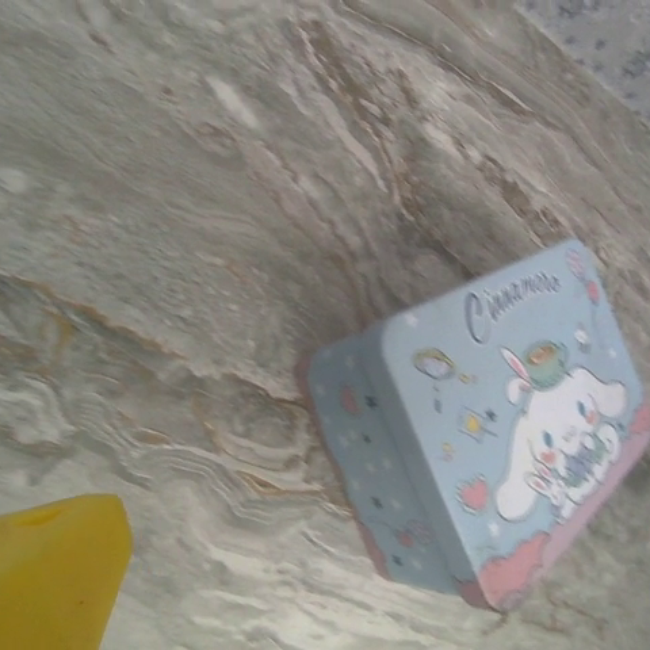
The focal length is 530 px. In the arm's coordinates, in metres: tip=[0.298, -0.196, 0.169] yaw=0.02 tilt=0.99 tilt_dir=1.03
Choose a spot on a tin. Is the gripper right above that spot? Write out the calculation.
Tin: at (493, 420)
Going straight down, the gripper lands at: (146, 519)
Offset right in the image ≈ 0.117 m
Offset up in the image ≈ 0.041 m
Image right, in the arm's axes = (cos(yaw), sin(yaw)) = (cos(0.02), sin(0.02)) = (1.000, 0.020)
Image up, in the arm's axes = (-sin(yaw), cos(yaw)) = (-0.020, 1.000)
Move = offset right × image right + offset up × image up = 0.117 × (1.000, 0.020) + 0.041 × (-0.020, 1.000) = (0.116, 0.043) m
New position = tip + move = (0.298, -0.196) + (0.116, 0.043) = (0.414, -0.153) m
Distance to move = √(0.116² + 0.043²) = 0.124 m
Lined up (within 0.02 m)? 0.124 ≥ 0.02, so no
